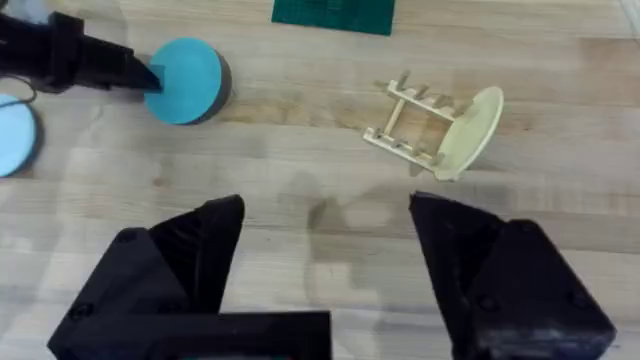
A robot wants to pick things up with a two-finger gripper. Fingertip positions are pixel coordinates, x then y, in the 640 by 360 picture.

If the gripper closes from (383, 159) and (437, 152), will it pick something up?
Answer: No

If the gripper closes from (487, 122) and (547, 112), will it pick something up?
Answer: No

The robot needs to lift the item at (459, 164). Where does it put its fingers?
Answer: [[462, 104], [498, 156]]

